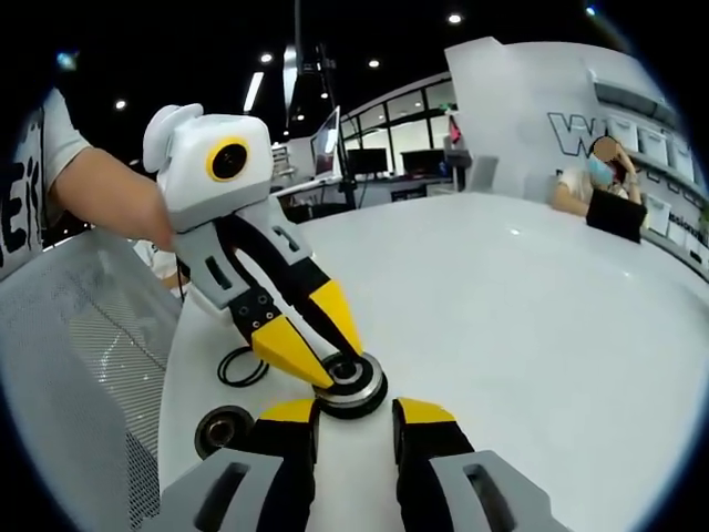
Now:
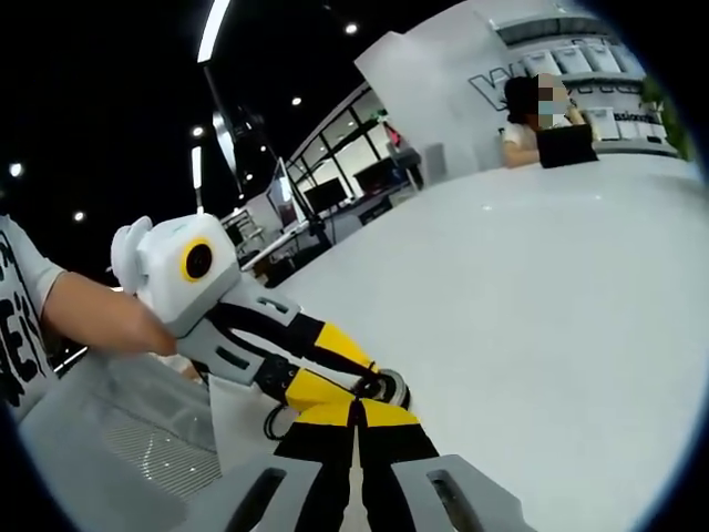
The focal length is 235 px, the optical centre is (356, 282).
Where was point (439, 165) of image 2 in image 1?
[486, 177]
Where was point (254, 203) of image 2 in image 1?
[295, 143]
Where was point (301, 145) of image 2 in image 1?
[362, 106]
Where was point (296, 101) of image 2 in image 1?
[373, 63]
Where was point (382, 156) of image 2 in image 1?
[436, 147]
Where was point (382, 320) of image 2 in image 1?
[382, 299]
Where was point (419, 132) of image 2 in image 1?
[480, 139]
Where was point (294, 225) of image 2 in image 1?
[326, 175]
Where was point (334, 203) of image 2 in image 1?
[372, 171]
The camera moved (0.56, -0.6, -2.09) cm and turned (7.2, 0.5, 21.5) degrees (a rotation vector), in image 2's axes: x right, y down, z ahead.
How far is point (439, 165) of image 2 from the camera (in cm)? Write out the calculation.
In image 1: (486, 177)
Lens distortion: too large to triangulate
Depth by eye: about 167.5 cm
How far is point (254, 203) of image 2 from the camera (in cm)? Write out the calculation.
In image 1: (295, 143)
Lens distortion: too large to triangulate
Depth by eye: about 423.0 cm
